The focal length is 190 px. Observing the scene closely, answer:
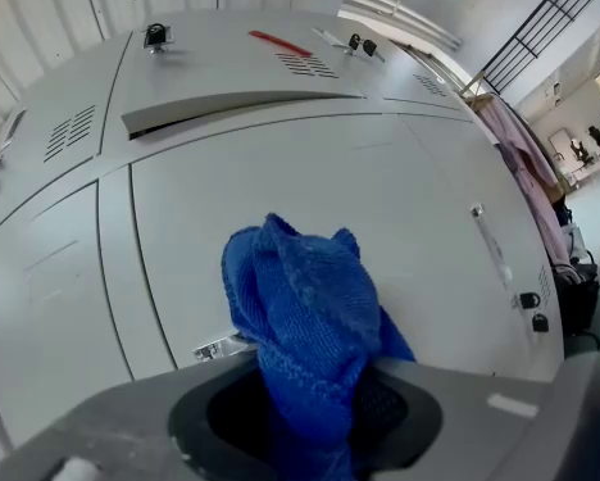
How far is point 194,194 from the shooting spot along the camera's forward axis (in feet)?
0.392

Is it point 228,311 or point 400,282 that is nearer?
point 228,311

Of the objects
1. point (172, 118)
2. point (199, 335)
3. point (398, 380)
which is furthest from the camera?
point (172, 118)

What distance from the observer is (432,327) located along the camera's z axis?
12.7 cm

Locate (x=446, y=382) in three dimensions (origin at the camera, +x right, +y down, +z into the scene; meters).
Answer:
(0.053, 0.050, 0.050)

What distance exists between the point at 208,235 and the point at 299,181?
7.4 cm

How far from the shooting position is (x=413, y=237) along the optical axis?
5.82 inches

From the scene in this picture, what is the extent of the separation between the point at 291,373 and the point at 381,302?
84mm

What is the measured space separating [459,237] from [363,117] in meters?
0.160

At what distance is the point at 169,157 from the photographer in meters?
0.124

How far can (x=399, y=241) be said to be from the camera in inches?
5.63

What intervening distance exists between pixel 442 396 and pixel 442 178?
0.219 meters

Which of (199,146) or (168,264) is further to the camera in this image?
(199,146)

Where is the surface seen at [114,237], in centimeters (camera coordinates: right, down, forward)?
(-12.2, -0.3, 9.8)

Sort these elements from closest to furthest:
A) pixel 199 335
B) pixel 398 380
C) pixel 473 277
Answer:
pixel 398 380
pixel 199 335
pixel 473 277

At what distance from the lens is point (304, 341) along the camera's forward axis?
0.066 meters

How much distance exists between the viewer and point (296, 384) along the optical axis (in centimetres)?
6.4

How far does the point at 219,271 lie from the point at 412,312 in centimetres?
13.6

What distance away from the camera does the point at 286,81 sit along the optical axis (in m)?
0.170

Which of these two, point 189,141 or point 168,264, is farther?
point 189,141

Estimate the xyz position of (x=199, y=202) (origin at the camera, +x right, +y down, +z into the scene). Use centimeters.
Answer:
(-6.7, -2.6, 11.9)

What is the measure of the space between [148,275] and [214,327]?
5.2cm

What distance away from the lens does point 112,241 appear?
0.096 metres
